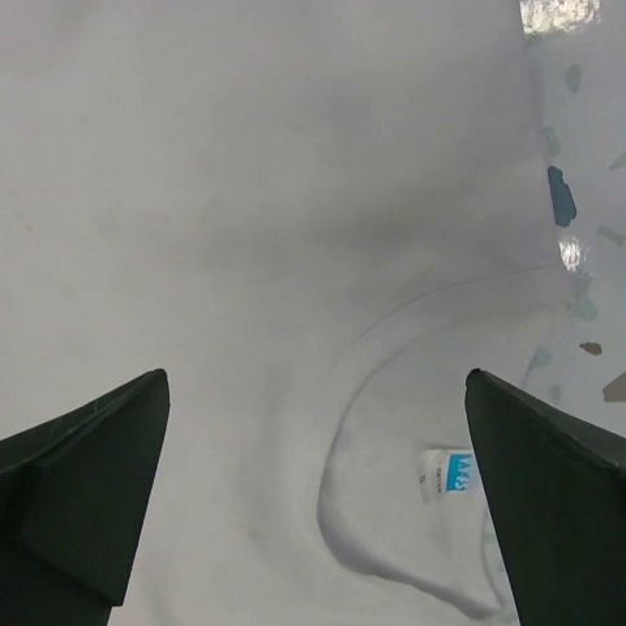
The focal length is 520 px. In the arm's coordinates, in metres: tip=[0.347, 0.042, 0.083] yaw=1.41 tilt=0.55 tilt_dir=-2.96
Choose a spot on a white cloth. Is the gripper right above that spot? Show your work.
White cloth: at (245, 196)
Going straight down, the gripper lands at: (350, 306)
Offset right in the image ≈ -0.042 m
Offset up in the image ≈ 0.044 m
Image right, in the arm's axes = (cos(yaw), sin(yaw)) = (cos(1.41), sin(1.41)) = (0.160, 0.987)
Image up, in the arm's axes = (-sin(yaw), cos(yaw)) = (-0.987, 0.160)
Move = offset right * image right + offset up * image up = -0.042 * (0.160, 0.987) + 0.044 * (-0.987, 0.160) = (-0.050, -0.034) m
Goal = tip + move = (0.347, 0.042) + (-0.050, -0.034) = (0.297, 0.008) m
Length of the move = sqrt((-0.050)^2 + (-0.034)^2) = 0.060 m
Lined up (within 0.02 m)? 0.060 >= 0.02, so no
